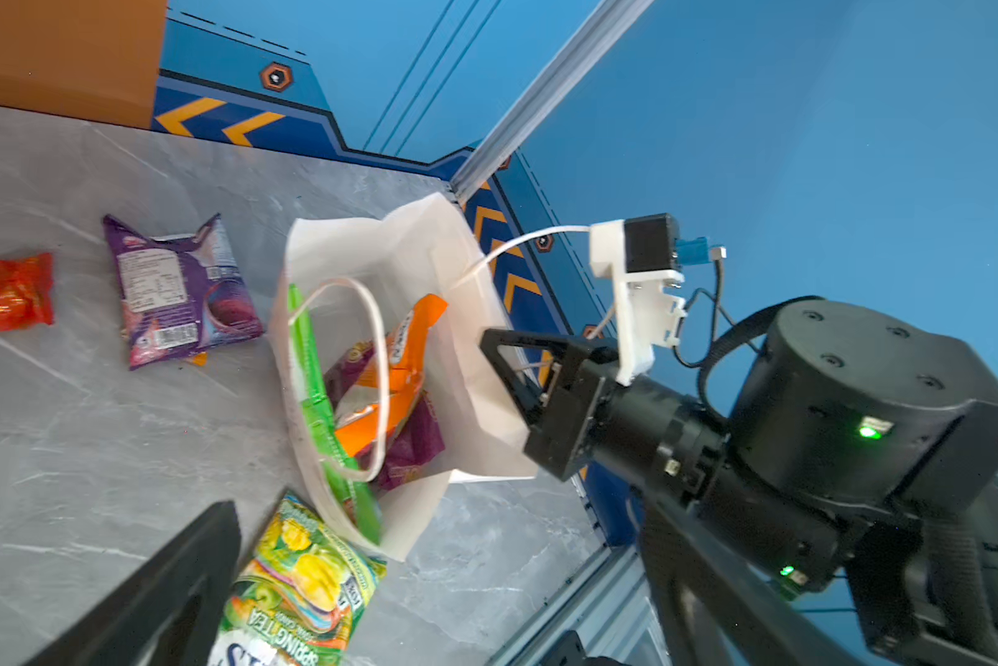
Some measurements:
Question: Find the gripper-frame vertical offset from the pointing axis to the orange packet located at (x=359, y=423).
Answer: Down: 120 mm.

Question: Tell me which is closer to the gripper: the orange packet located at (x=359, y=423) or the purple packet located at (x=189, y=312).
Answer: The orange packet.

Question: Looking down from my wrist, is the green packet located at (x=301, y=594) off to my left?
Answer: Yes.

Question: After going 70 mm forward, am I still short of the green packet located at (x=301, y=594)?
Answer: Yes.

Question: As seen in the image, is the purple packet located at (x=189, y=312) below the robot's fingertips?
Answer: No.

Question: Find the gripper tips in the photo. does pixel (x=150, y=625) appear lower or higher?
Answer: Lower.

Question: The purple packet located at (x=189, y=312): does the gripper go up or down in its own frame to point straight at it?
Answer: Down.

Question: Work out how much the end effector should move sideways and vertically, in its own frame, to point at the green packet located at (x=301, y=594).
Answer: Left: 125 mm and down: 320 mm.

